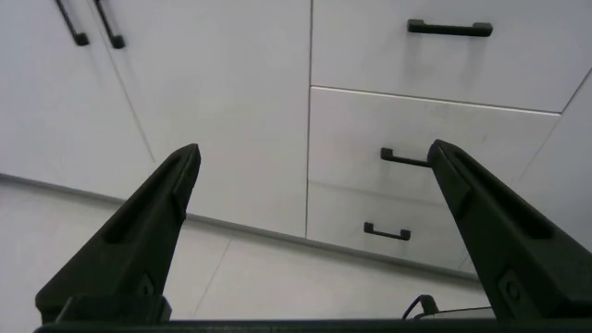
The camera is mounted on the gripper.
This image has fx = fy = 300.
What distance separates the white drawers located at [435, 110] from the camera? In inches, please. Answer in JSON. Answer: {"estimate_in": 19.0}
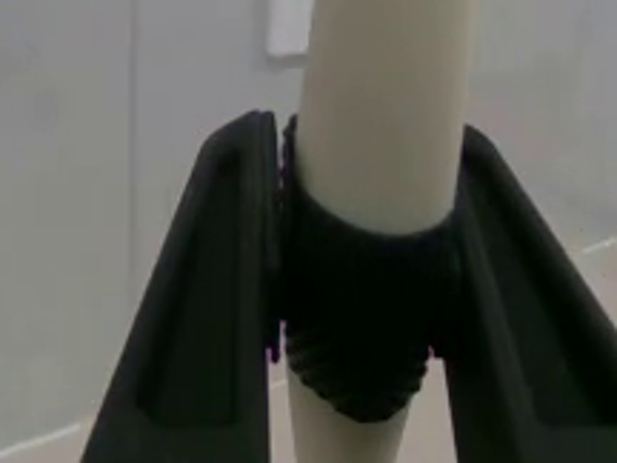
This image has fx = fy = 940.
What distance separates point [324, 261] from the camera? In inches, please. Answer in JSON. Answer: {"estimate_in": 3.9}
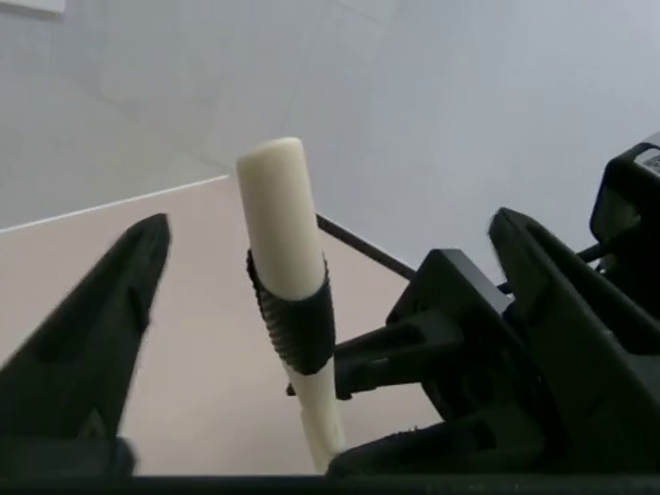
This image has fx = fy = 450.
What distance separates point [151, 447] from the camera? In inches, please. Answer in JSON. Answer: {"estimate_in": 15.7}
